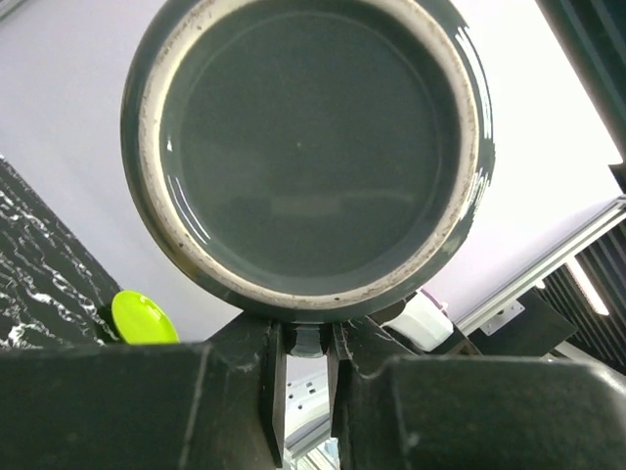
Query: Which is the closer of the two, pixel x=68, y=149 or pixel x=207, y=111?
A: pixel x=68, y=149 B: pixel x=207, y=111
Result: B
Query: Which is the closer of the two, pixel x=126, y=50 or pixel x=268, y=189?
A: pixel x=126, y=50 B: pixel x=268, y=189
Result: B
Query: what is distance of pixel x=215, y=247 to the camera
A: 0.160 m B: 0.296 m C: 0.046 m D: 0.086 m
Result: D
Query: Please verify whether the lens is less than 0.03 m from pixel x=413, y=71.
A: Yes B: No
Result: B
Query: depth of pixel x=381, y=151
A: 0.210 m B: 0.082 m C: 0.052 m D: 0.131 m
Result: B
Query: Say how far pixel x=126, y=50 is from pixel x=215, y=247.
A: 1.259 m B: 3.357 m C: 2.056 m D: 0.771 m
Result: D
